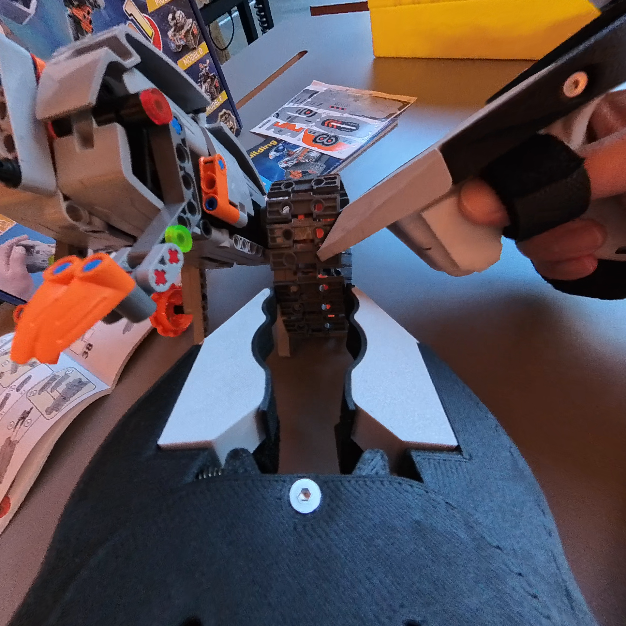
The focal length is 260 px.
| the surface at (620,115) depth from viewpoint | 9.8 cm. |
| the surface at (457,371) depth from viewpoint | 15.4 cm. |
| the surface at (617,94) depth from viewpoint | 10.0 cm. |
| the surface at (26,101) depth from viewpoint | 6.9 cm. |
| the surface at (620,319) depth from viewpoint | 14.9 cm. |
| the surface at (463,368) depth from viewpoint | 15.4 cm. |
